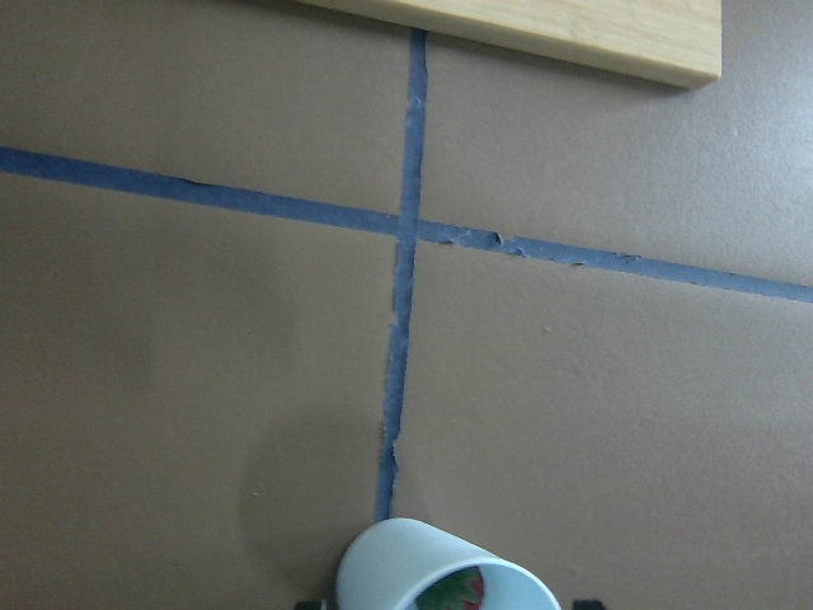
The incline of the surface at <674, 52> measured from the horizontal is 0 deg.
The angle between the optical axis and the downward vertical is 19 deg.
